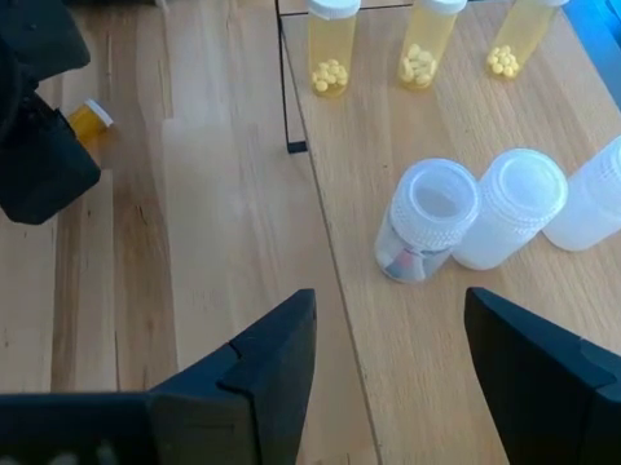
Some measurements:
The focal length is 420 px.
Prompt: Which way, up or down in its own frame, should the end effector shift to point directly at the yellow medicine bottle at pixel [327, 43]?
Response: up

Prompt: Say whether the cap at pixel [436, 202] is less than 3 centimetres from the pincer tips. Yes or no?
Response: no

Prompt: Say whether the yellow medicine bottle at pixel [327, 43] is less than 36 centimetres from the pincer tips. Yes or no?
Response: yes

